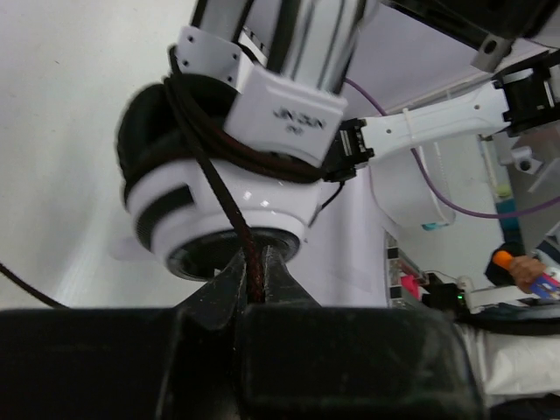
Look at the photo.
### Which object has the greater depth, point <518, 346> or point <549, 174>? Answer in JSON.
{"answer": "point <518, 346>"}

### depth of point <479, 312>
In millimetres, please. Answer in JSON.
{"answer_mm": 1031}

### Which of point <201, 24> and point <200, 406> is at the front, depth-wise? Answer in JSON.
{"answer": "point <200, 406>"}

### How far away from the viewer does point <524, 200> sit, in millimetres? Answer in JSON.
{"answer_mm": 832}

### Would you say point <464, 146> sits under 4000 millimeters away from the camera? Answer in JSON.
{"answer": true}

### Kindly provide the distance between point <464, 146> and point <549, 174>. In millimetres, please. Answer in JSON.
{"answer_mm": 2038}

